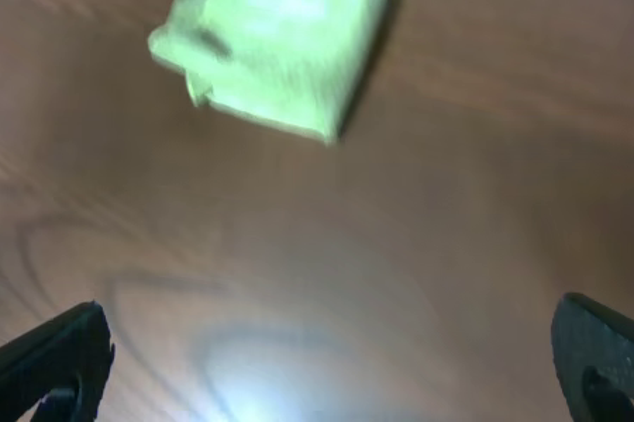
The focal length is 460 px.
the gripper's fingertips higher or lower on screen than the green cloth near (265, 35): lower
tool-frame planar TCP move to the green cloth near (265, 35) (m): left by 0.04, then up by 0.02
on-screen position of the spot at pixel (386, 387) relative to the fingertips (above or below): below
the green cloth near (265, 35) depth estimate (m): 0.35
